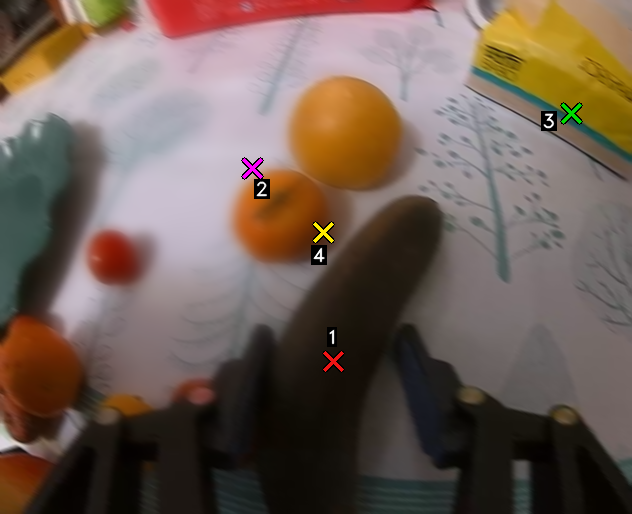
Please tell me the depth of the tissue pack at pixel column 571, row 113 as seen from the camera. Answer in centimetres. 14.5 cm
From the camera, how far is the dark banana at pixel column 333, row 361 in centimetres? 9.6 cm
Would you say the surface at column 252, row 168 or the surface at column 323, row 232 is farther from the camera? the surface at column 252, row 168
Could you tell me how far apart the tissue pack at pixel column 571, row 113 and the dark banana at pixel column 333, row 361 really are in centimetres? 20.0 cm
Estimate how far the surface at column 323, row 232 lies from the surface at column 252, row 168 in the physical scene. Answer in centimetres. 6.8 cm
